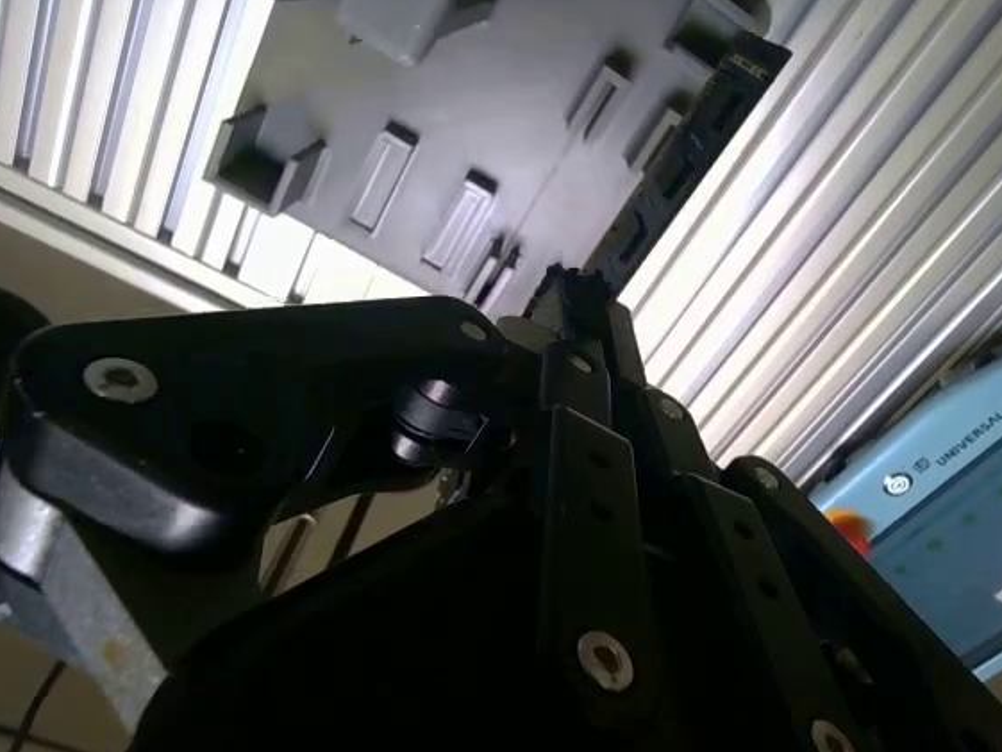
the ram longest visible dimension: 2 inches
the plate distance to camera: 14 inches
